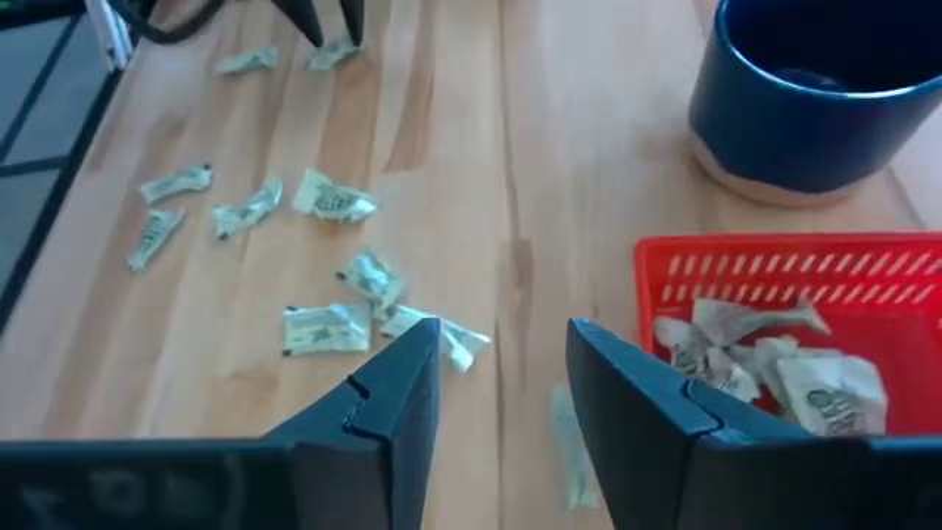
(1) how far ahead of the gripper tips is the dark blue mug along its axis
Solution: about 13.8 cm
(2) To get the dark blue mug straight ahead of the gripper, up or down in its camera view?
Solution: up
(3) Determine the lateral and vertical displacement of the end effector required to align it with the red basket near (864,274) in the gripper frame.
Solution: right: 16.7 cm; down: 2.4 cm
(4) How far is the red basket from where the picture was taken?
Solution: about 21.2 cm
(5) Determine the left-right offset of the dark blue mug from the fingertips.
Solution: right: 14.9 cm
